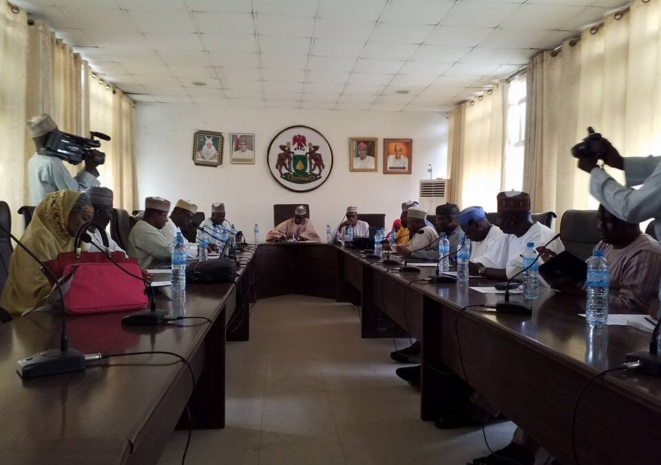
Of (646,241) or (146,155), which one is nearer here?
(646,241)

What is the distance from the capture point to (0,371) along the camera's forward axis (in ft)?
2.93

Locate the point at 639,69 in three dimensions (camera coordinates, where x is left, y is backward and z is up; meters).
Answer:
(-2.43, -3.68, 1.28)

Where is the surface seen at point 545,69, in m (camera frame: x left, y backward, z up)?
(-2.21, -4.82, 1.68)

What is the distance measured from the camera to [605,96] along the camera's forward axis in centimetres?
407

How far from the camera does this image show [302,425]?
7.04 ft

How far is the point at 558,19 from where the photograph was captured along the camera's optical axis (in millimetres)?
4035

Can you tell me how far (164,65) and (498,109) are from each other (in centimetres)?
404

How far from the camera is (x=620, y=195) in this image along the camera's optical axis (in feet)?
5.46

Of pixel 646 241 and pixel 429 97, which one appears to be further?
pixel 429 97

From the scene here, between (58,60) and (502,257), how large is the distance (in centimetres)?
450

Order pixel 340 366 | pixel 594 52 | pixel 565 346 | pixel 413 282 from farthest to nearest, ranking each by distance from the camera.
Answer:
pixel 594 52
pixel 340 366
pixel 413 282
pixel 565 346

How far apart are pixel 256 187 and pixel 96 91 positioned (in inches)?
98.3

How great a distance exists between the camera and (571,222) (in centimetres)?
268

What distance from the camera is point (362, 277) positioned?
12.4ft

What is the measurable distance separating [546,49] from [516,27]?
786 millimetres

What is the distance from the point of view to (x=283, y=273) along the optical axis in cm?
581

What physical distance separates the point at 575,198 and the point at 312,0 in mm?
2976

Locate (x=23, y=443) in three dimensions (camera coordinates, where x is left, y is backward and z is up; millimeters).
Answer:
(405, -617, -278)

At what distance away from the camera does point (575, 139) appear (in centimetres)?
443

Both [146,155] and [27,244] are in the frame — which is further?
[146,155]

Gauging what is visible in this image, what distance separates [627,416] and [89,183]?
372cm

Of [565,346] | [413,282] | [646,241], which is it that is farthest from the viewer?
[413,282]
